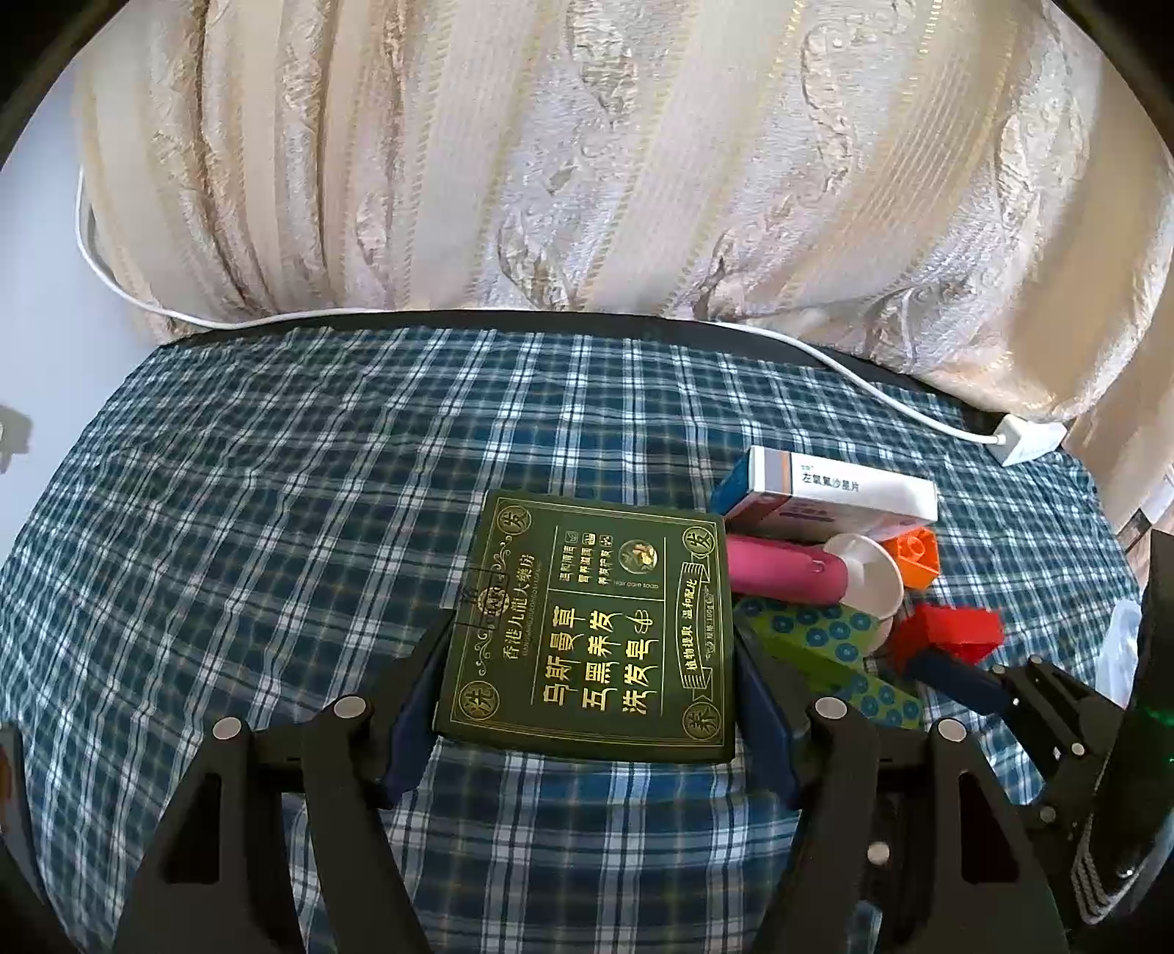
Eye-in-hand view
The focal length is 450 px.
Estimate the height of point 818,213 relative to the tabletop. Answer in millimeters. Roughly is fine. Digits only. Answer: 133
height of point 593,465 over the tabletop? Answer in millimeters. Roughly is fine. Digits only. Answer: 0
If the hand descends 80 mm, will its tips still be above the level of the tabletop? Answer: Nope
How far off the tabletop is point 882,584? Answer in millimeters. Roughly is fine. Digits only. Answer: 20
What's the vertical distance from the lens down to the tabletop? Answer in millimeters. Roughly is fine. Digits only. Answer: 173
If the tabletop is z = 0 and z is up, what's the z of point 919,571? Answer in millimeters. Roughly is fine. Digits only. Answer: 16
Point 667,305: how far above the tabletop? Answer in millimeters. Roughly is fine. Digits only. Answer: 20
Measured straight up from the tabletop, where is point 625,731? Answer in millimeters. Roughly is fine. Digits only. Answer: 78
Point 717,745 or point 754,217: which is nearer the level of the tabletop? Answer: point 717,745
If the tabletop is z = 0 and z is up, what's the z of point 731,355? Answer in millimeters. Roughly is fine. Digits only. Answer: 0
